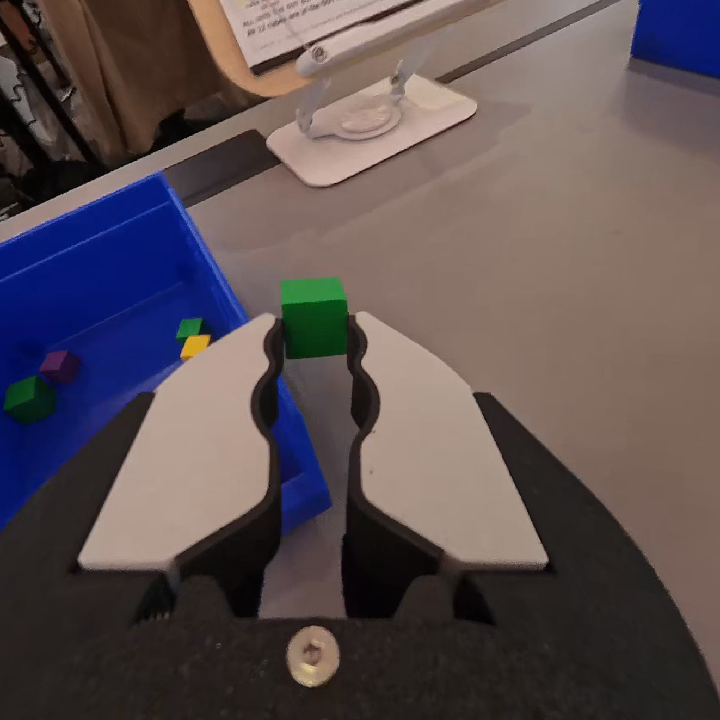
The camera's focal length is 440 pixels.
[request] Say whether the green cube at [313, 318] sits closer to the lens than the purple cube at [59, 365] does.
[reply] Yes
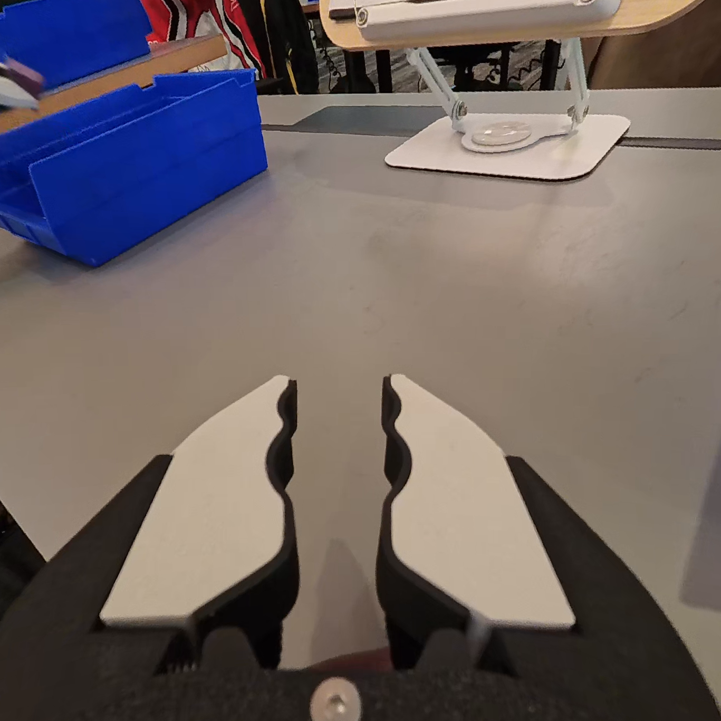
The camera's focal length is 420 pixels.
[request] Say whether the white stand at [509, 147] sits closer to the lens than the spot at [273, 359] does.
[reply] No
